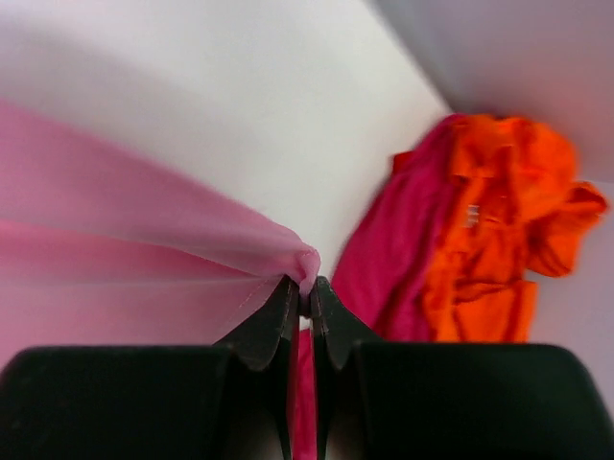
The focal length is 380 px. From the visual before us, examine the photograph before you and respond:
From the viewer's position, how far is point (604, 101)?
0.960 feet

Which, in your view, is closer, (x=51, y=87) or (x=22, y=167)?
(x=22, y=167)

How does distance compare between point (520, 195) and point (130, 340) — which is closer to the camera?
point (130, 340)

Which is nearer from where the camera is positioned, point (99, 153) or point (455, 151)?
point (99, 153)

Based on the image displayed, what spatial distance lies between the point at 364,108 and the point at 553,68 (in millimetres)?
145

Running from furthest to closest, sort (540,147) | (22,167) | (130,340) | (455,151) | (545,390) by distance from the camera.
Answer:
(540,147) → (455,151) → (130,340) → (22,167) → (545,390)

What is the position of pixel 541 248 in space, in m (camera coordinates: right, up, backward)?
(0.261, -0.022, -0.411)

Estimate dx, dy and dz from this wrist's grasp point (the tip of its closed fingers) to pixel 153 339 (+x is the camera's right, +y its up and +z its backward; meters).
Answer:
(-0.060, -0.024, -0.002)

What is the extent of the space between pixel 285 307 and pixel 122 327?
8.2 cm

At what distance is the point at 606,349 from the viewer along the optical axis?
1.259 feet

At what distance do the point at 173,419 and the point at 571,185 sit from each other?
0.43 m

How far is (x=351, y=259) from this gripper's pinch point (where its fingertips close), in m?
0.17

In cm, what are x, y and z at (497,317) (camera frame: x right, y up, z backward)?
(19.4, -9.0, -37.6)

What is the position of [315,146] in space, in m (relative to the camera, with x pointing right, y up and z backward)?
(0.008, 0.060, -0.275)

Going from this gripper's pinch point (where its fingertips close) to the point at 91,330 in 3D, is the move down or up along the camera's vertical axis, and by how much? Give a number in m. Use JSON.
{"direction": "down", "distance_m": 0.018}

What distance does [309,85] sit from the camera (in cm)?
25.6

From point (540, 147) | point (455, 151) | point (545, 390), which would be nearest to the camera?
point (545, 390)

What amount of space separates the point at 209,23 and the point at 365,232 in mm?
194

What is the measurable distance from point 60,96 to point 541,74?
0.33 meters

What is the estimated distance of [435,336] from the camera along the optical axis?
330 mm

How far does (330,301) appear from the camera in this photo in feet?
0.35

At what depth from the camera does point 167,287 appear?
0.15m

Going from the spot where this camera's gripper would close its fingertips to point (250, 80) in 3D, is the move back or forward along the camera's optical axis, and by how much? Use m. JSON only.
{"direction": "forward", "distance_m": 0.079}

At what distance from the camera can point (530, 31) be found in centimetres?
25.9

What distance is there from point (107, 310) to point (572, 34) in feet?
1.03

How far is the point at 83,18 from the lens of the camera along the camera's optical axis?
16.7cm

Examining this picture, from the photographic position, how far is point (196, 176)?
224 millimetres
